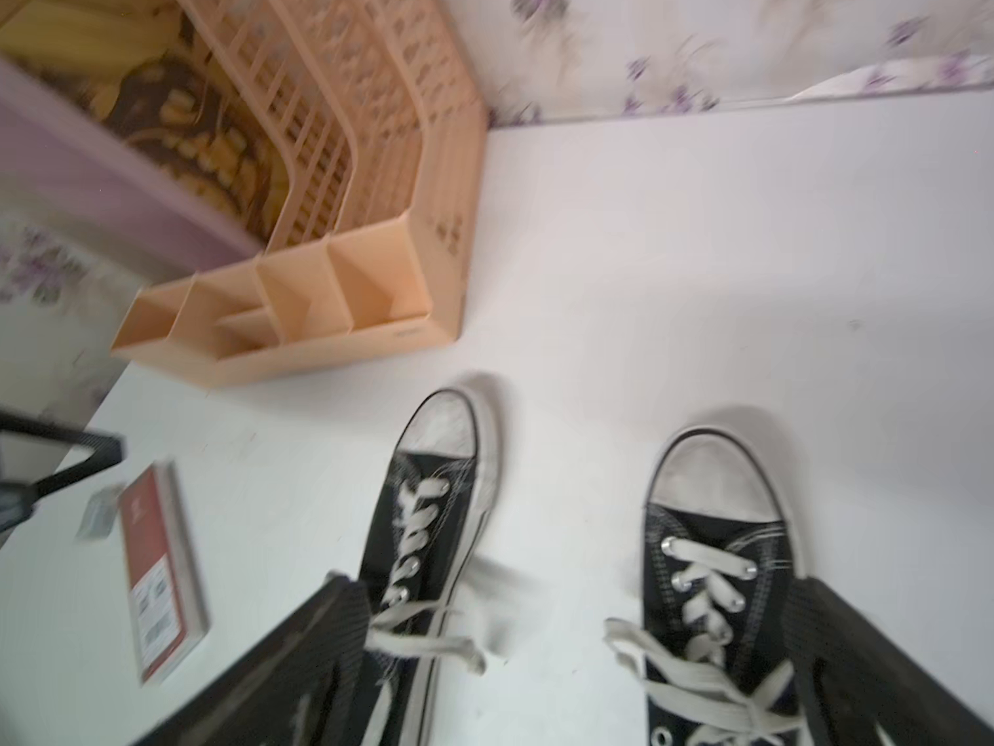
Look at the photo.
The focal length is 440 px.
Right now, the shoe near (721, 569) is 16.3 cm from the gripper tips.
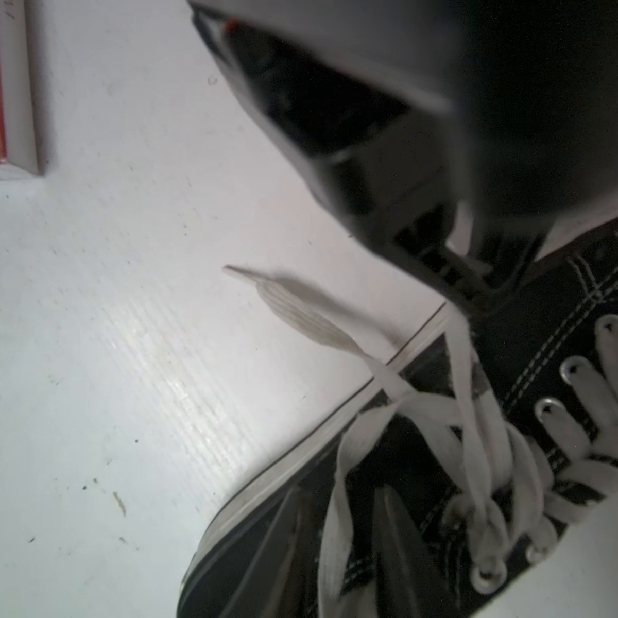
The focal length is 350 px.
Right now, the shoe near (524, 410) is 7.1 cm from the gripper tips.
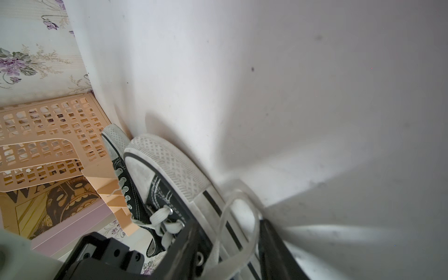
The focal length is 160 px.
Right now, the shoe near (173, 187) is 4.9 cm from the gripper tips.
